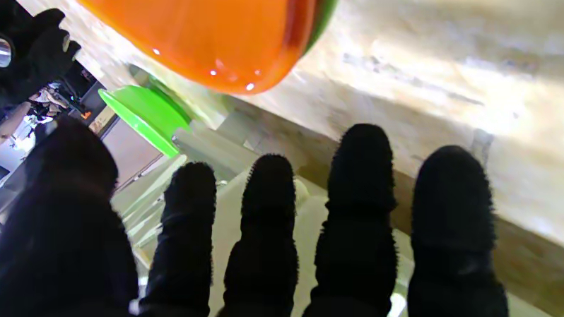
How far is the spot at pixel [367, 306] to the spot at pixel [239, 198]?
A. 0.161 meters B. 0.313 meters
A

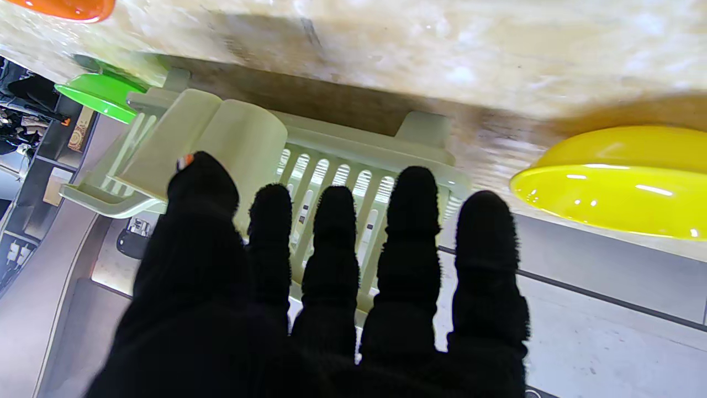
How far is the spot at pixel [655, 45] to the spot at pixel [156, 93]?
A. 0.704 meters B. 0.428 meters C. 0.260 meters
B

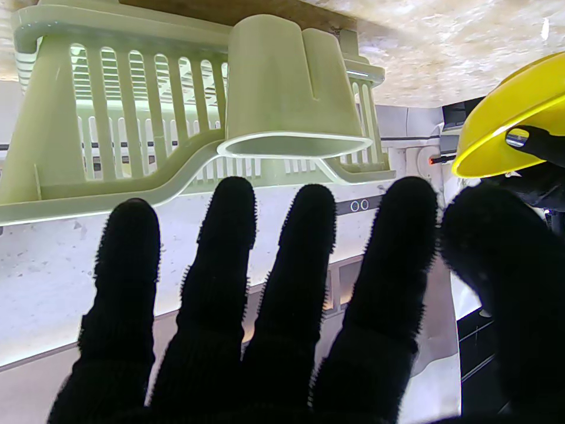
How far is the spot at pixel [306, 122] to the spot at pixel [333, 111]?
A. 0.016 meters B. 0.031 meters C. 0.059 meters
B

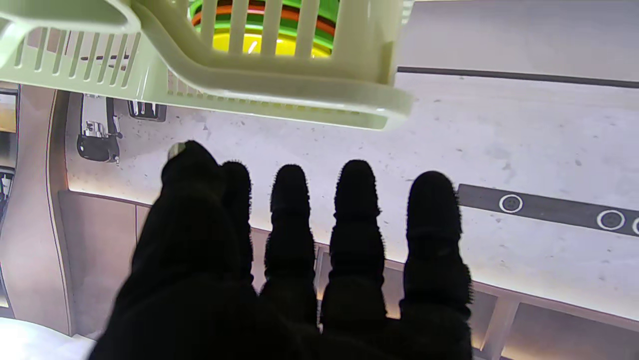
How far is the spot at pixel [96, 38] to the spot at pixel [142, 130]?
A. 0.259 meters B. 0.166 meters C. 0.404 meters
A

